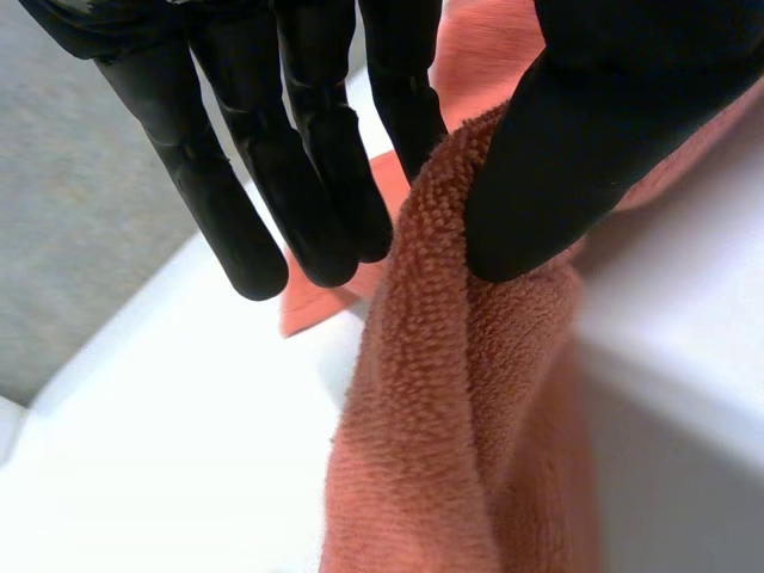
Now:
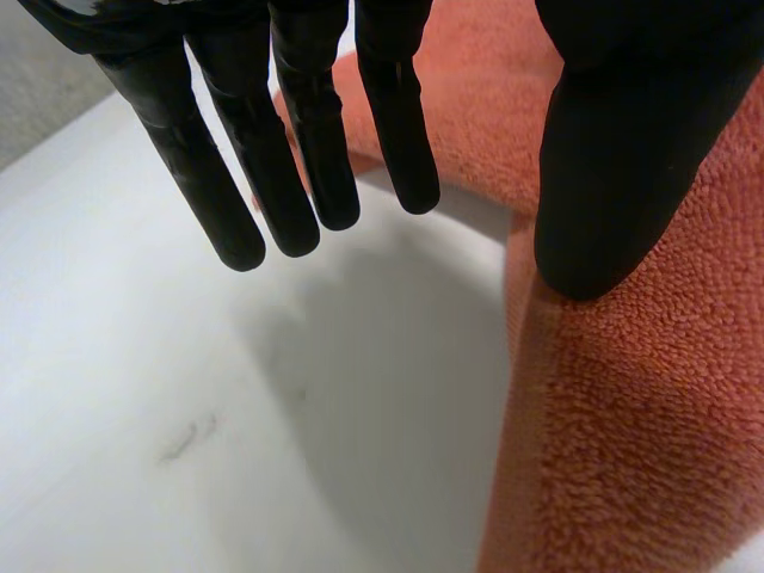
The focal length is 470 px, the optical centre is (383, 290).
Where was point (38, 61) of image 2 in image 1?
[137, 220]
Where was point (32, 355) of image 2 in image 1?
[128, 502]
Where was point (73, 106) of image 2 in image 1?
[165, 251]
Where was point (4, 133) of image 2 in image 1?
[113, 284]
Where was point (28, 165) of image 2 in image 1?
[132, 308]
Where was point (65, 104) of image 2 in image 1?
[159, 250]
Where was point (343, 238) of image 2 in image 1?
hidden
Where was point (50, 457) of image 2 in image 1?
out of view
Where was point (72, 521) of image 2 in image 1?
out of view
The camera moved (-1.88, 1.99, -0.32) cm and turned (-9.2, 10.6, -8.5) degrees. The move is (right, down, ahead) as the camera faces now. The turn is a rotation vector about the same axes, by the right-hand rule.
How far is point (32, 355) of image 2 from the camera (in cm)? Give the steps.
Match in image 1: (128, 502)
Lens distortion: small
Without the rotation = (128, 502) rotated by (9.2, -10.6, 8.5) degrees = (-6, 390)
Disparity in x = -6 - 32 = -38 px
Pixels from centre = -6 - 383 = -389 px
Depth = (focal length * move right - pixels from centre * move ahead) / disparity = (470 * (-1.88) - (-389) * (-0.32)) / (-38) = (-883.6 - 124.48) / (-38) = -1008.08 / (-38) = 26.5 cm
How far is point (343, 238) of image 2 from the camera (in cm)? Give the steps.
Match in image 1: hidden, so can't triangulate
Depth by eye ≈ 21.8 cm
